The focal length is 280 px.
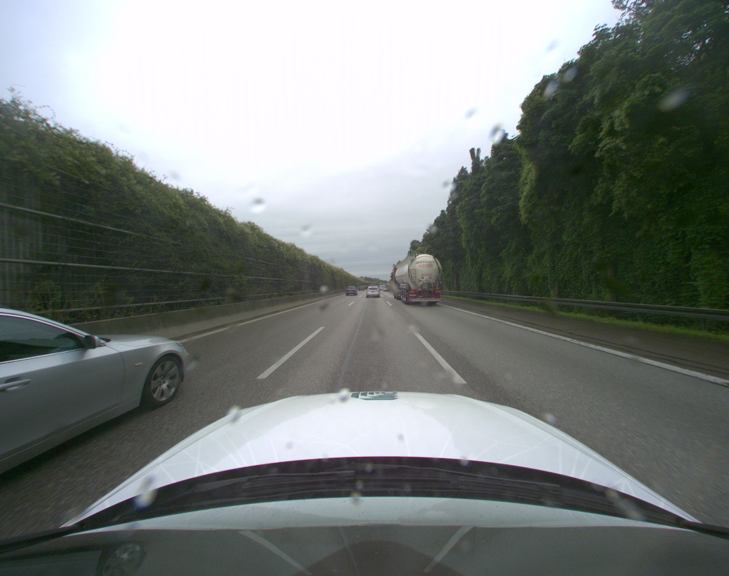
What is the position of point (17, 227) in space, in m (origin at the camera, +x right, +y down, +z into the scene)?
(-6.91, -1.20, 5.80)

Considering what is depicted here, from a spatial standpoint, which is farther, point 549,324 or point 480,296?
point 480,296

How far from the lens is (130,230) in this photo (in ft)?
26.3

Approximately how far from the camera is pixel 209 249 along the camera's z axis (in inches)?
461

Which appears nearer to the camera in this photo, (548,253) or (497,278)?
(548,253)

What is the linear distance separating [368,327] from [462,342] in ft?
12.8

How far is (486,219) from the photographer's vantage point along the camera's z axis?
21474 mm

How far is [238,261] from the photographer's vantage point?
13.9 metres

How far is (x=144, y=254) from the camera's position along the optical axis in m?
8.63

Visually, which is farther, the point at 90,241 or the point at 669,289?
the point at 669,289

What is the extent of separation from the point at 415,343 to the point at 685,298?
1119cm

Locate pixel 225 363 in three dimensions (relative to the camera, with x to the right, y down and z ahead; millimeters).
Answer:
(-2751, 1478, 5696)

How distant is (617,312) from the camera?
12.6 meters

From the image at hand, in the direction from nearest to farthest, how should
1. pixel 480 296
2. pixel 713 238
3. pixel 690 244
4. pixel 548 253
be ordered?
pixel 713 238, pixel 690 244, pixel 548 253, pixel 480 296

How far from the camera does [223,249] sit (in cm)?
1218

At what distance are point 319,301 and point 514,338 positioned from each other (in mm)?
22919

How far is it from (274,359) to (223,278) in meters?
8.19

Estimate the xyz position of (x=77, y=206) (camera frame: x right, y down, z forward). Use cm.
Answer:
(-673, -189, 679)

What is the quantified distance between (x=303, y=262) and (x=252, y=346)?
19419 millimetres

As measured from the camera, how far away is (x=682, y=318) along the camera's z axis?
10.4 metres

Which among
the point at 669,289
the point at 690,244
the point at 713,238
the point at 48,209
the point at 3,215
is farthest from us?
the point at 669,289

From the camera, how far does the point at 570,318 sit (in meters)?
12.2

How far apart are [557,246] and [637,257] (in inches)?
199
